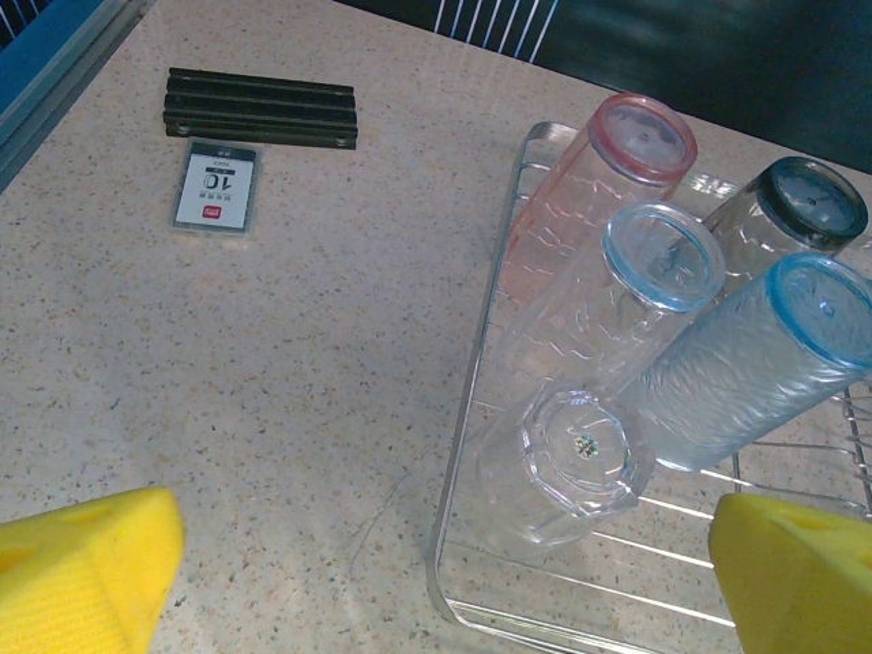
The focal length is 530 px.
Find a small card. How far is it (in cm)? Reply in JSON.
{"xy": [215, 187], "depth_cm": 39.1}
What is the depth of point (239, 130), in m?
0.424
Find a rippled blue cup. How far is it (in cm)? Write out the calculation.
Pixel: (750, 382)
Edge pixels: (722, 301), (791, 418)
Apparent span = √((791 − 722)² + (418 − 301)²) = 136 px
Physical span ≈ 7.0 cm
Depth = focal length × physical span ÷ apparent span = 530 × 7.0 ÷ 136 = 27.3 cm
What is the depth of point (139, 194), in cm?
38.5
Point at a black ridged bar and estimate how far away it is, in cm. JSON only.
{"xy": [259, 106], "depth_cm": 43.3}
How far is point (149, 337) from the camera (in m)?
0.336
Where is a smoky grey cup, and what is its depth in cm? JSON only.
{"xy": [811, 202], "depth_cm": 28.8}
